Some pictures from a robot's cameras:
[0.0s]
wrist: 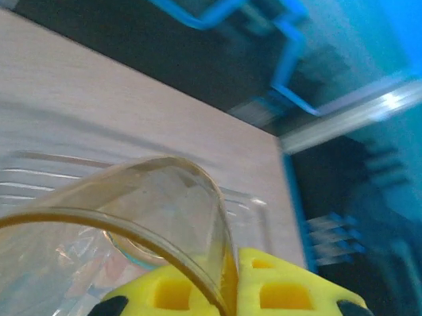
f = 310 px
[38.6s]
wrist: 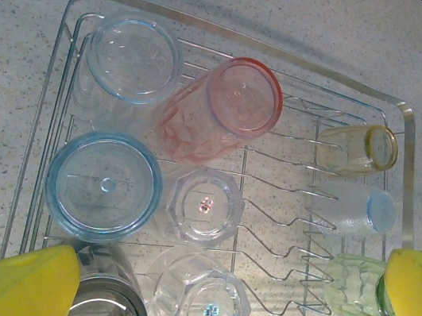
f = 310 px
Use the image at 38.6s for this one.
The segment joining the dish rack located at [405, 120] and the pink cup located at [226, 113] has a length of 0.469 meters.
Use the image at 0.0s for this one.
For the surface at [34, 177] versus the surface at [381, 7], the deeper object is the surface at [381, 7].
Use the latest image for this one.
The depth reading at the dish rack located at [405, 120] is 0.536 meters.
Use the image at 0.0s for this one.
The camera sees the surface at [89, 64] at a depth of 0.505 meters.
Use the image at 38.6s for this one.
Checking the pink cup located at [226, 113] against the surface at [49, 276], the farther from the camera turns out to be the pink cup located at [226, 113].
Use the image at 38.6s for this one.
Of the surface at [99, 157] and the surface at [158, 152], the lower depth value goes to the surface at [99, 157].
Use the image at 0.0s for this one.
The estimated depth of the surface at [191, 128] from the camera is 0.650 meters.
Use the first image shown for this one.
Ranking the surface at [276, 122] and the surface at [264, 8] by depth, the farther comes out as the surface at [276, 122].
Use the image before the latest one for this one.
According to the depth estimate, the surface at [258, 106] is 0.774 meters from the camera.
